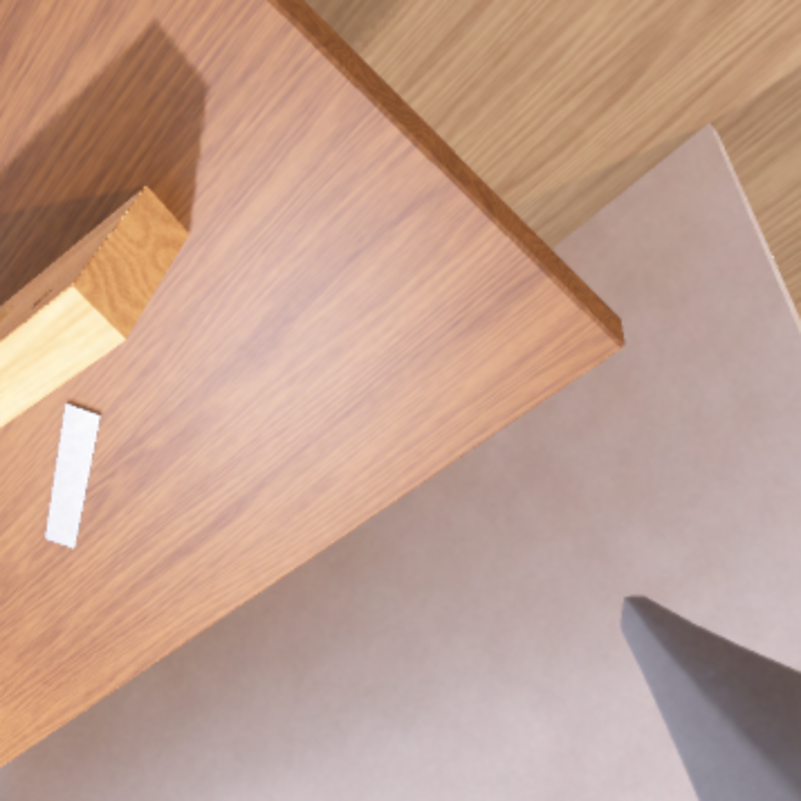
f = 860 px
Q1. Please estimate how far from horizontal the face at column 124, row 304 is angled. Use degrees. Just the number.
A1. 90

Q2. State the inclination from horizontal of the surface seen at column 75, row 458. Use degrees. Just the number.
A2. 0

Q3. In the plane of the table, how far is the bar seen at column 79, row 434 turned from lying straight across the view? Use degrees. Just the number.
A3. 68

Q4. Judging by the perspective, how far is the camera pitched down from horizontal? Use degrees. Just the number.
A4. 53

